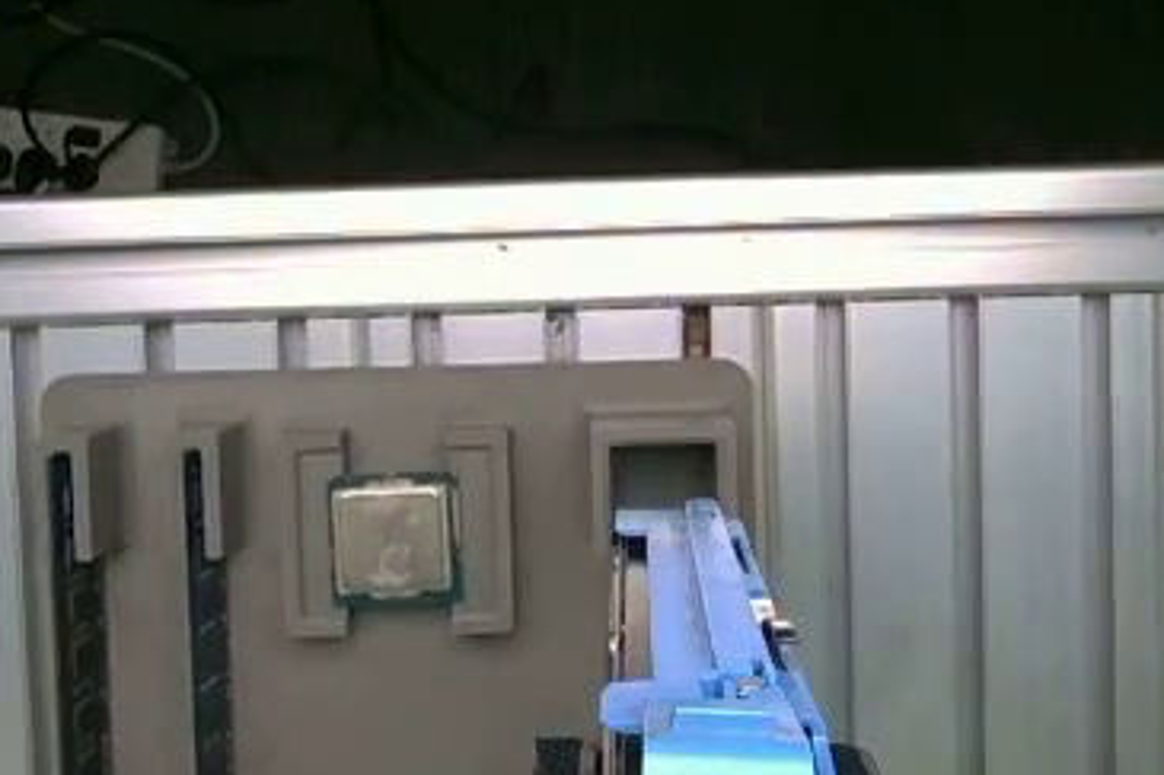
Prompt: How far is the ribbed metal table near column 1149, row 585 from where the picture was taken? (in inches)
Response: Estimated at 14.8 in.

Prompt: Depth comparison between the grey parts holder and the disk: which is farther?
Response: The grey parts holder is further.

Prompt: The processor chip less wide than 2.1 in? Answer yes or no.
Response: Yes.

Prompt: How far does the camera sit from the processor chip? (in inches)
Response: About 13.9 in.

